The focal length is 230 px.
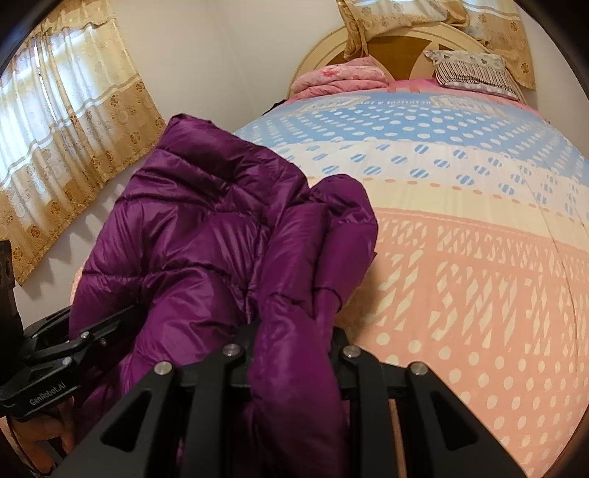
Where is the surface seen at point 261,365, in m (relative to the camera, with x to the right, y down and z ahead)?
(-0.008, 0.037, 0.066)

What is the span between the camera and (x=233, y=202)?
145mm

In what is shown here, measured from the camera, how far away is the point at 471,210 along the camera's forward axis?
196mm

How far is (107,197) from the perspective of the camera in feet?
3.749

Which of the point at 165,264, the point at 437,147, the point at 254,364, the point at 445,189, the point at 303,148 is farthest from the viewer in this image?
the point at 303,148

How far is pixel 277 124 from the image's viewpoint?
0.751 m

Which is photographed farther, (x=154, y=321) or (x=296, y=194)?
(x=296, y=194)

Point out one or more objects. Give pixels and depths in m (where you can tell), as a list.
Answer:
- curved headboard (405,40)
- striped pillow (471,72)
- folded pink blanket (342,79): 0.968 m

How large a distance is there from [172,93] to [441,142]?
1.841 meters

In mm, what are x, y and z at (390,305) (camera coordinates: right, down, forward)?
(81, 42, 162)

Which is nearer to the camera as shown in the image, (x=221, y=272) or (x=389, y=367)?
(x=389, y=367)

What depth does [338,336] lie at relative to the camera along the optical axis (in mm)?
87

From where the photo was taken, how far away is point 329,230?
0.128 m

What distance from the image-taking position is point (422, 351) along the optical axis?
0.415ft

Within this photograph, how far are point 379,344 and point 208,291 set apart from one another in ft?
0.397

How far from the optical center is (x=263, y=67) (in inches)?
60.19

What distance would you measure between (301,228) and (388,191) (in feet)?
0.666

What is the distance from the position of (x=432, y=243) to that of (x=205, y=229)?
198 millimetres
